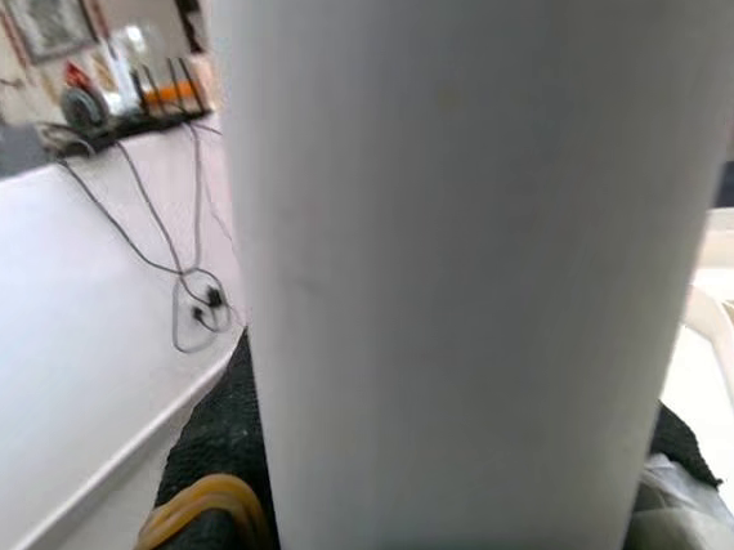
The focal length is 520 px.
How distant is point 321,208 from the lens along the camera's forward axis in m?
0.05

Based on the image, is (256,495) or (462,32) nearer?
(462,32)

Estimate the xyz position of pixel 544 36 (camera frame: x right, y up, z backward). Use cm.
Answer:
(1.4, 1.9, -4.0)

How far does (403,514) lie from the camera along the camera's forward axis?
0.06 metres

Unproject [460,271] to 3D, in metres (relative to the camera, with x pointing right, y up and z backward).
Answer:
(0.009, 0.000, -0.048)

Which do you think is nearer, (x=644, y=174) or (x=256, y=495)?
(x=644, y=174)

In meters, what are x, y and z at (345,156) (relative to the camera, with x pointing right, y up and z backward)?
(-0.002, 0.011, -0.046)

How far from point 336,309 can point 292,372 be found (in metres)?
0.01

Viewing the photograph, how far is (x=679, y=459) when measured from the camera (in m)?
0.07

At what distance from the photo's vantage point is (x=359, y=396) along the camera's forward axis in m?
0.06

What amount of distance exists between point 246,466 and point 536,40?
0.06 meters

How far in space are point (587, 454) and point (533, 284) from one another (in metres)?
0.02

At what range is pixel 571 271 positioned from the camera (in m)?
0.05

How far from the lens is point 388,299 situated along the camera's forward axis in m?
0.05

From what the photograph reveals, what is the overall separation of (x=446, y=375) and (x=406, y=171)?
0.02m

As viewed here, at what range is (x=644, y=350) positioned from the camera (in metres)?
0.05

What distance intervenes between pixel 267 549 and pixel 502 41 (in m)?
0.06

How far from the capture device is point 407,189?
4.6 cm

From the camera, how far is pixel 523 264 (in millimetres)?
47
